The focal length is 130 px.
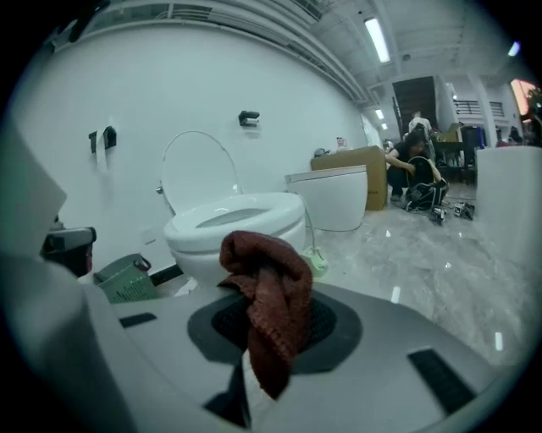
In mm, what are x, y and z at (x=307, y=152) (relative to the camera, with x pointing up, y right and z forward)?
(801, 424, 1524)

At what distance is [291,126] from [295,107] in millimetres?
330

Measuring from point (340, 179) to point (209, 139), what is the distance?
0.821 meters

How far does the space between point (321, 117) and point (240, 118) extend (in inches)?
59.14

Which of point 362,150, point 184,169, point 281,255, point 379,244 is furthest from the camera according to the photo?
point 362,150

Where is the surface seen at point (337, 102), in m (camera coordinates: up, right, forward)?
(2.474, 1.379, 2.108)

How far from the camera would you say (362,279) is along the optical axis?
460mm

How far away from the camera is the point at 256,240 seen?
84mm

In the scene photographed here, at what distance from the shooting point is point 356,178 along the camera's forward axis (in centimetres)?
74.7

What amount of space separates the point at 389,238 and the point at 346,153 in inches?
37.44

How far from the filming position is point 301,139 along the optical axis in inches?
56.64

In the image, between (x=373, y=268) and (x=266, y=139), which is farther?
(x=266, y=139)

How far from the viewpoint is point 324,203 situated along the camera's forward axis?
93.1 cm

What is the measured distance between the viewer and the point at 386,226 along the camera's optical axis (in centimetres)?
80.9

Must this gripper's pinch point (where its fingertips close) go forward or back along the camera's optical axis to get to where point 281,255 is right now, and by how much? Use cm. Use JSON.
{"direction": "back", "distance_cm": 3.0}

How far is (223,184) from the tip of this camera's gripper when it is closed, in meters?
0.581

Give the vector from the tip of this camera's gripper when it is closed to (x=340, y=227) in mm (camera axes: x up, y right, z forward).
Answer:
(-48, 514, 811)

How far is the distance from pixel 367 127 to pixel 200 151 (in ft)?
18.514

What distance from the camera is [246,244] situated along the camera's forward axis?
0.085 m

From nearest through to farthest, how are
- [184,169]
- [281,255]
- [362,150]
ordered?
[281,255] → [184,169] → [362,150]

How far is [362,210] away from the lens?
0.844 metres

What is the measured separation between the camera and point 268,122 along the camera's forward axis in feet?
3.692

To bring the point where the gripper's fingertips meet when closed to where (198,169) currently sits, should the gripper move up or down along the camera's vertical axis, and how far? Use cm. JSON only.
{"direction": "up", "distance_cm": 26.7}

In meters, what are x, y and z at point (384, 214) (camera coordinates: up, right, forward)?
(0.004, 1.060, 1.010)

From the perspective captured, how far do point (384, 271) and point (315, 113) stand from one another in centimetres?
214.5

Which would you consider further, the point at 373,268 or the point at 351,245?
the point at 351,245

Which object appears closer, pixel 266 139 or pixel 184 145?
pixel 184 145
